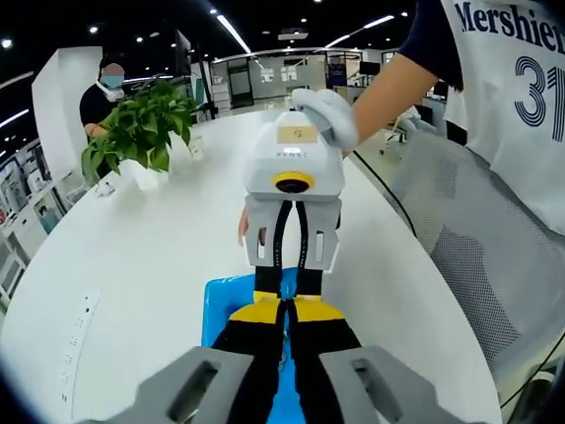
Query: Looking at this photo, what's the depth of the point at (242, 124)?
A) 1.21 m
B) 0.55 m
Result: A) 1.21 m
Query: Estimate the distance from the camera to the point at (378, 140).
A) 4.59 m
B) 3.06 m
Result: B) 3.06 m
Query: How much distance separates the camera from the point at (221, 106)?
A) 5.50 m
B) 9.72 m
Result: A) 5.50 m
